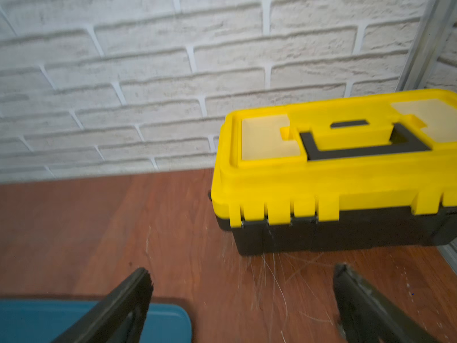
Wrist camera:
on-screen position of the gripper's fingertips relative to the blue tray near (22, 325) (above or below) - Above.
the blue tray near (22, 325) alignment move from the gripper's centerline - Left by 32.9 cm, down by 23.2 cm.
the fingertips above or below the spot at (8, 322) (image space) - Above.
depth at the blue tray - 28.3 cm.
